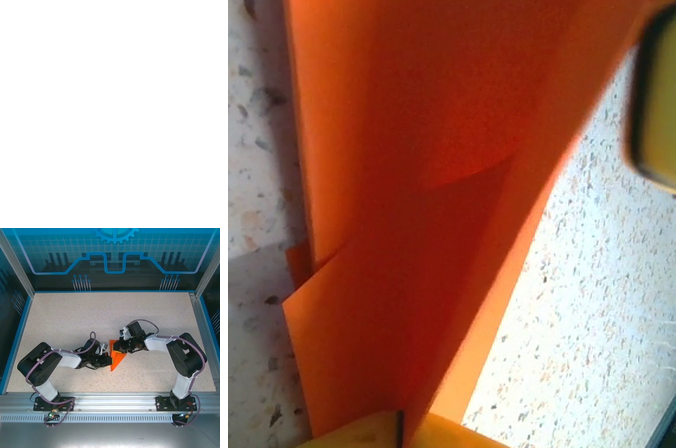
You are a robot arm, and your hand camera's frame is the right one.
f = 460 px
What's the depth of the paper at x=421, y=162 in this frame? (in inches)
about 3.1 inches
What left/right and up/down correction puts the paper at x=421, y=162 dead ahead of the jaws? (in inches)
right 0.1 inches and up 2.1 inches
